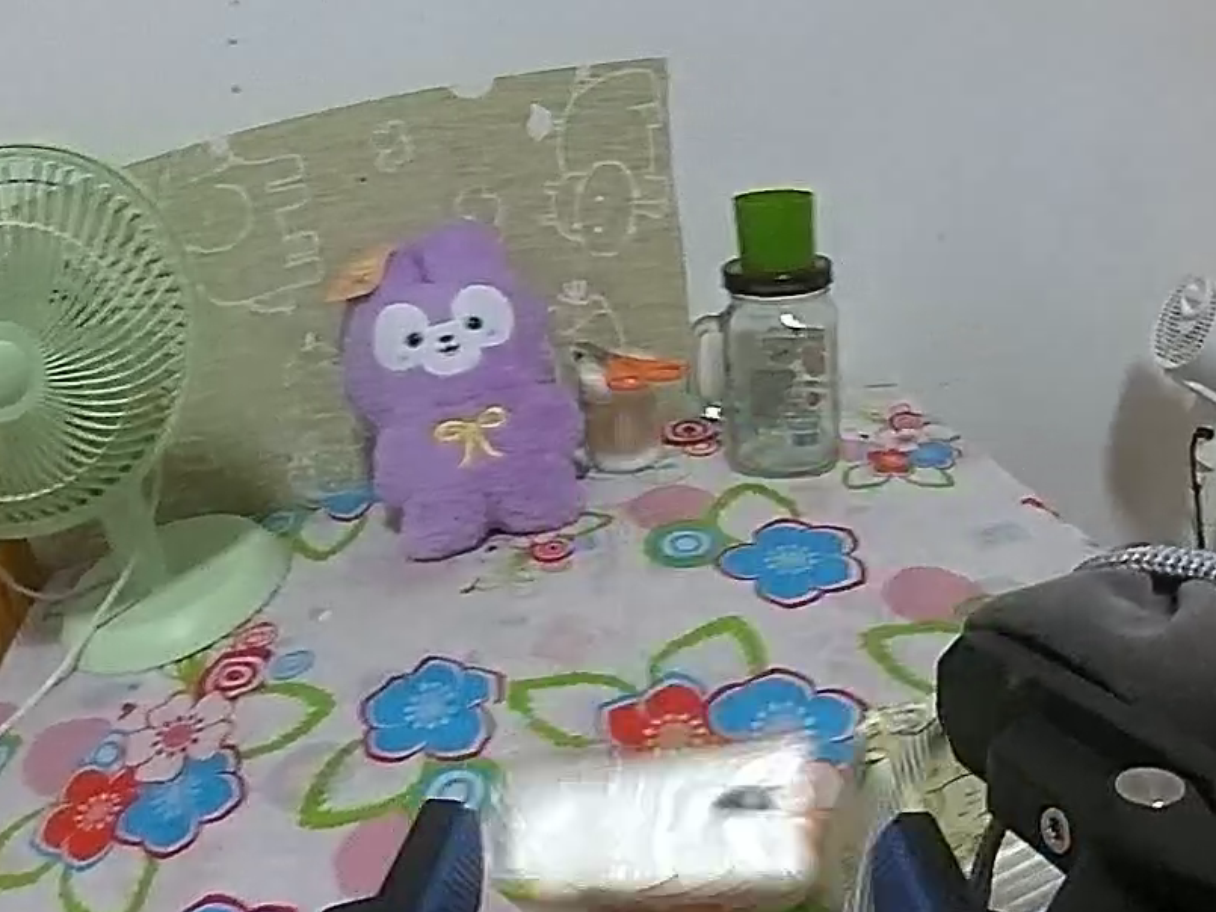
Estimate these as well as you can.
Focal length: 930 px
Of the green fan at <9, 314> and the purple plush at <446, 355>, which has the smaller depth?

the green fan

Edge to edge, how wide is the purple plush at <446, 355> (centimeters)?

12.7 cm

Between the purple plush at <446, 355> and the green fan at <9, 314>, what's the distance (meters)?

0.273 m

